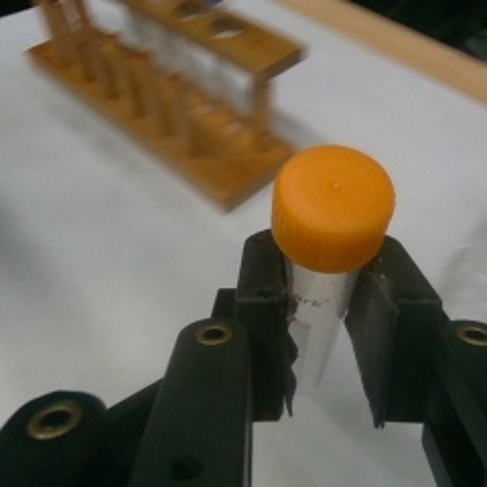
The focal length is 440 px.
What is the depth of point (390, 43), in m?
0.455
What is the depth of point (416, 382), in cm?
7.8
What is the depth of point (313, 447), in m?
0.193
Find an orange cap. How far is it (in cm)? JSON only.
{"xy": [333, 195], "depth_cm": 7.4}
